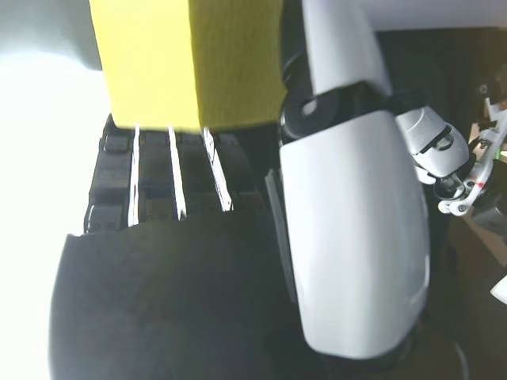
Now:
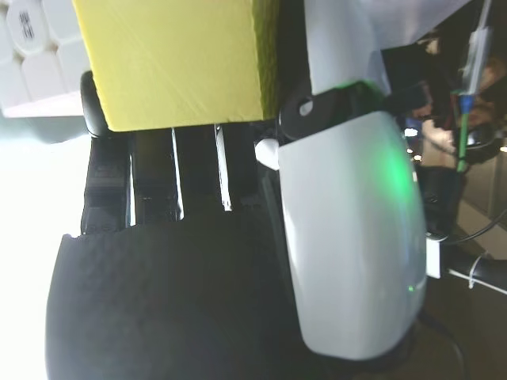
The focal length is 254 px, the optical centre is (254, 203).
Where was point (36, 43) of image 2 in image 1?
out of view
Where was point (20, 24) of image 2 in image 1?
out of view
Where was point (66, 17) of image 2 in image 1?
out of view
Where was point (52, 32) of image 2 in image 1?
out of view
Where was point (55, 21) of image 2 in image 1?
out of view
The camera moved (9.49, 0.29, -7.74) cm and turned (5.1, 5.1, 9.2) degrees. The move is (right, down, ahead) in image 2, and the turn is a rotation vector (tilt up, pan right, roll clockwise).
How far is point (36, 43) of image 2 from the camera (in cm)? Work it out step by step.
Match in image 1: out of view, so can't triangulate
Depth ~ 15.1 cm
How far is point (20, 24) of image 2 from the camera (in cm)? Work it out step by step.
Match in image 1: out of view, so can't triangulate
Depth ~ 14.8 cm
